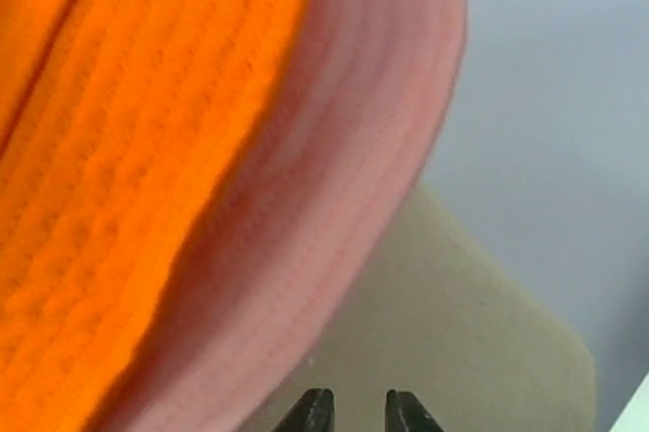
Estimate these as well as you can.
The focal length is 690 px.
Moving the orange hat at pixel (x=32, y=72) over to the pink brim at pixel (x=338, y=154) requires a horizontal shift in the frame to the right.
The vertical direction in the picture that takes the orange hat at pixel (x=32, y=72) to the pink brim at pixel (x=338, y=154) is down.
